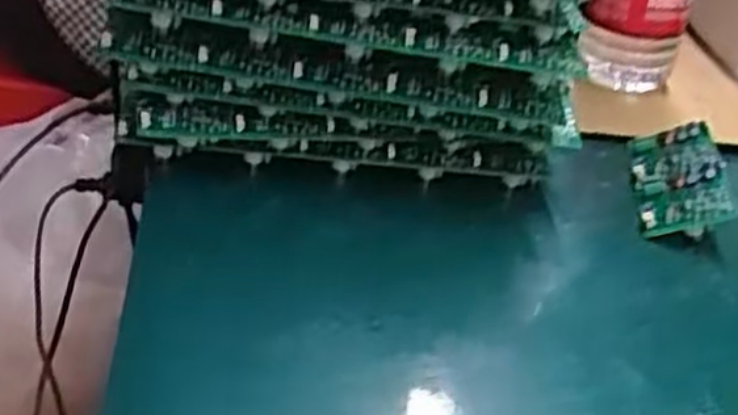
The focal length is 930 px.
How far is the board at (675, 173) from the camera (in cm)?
50.2
